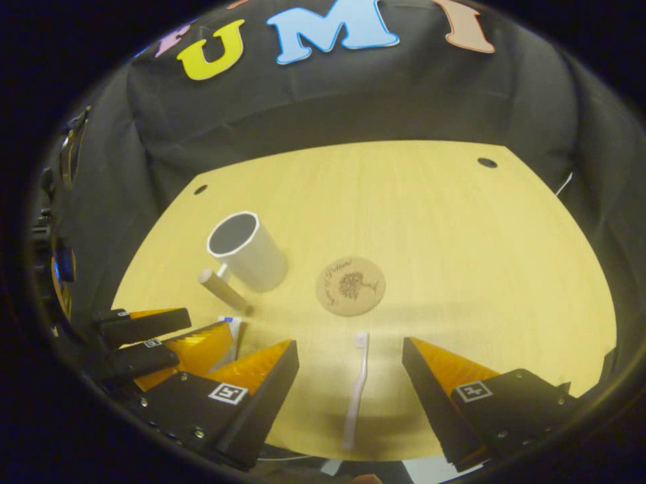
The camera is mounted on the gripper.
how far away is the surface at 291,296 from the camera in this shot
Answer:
The camera sees the surface at 291,296 at a depth of 0.297 m.
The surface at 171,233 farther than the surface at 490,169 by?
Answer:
Behind the surface at 490,169, at a greater camera distance, sits the surface at 171,233, by 0.125 m.
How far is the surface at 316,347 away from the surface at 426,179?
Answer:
distance from the surface at 316,347 to the surface at 426,179 is roughly 0.424 m
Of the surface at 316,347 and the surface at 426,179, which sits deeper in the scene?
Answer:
Ranking the surface at 316,347 and the surface at 426,179 by depth, the farther comes out as the surface at 426,179.
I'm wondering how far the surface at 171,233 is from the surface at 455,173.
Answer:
Between the surface at 455,173 and the surface at 171,233, the distance is 0.780 m.
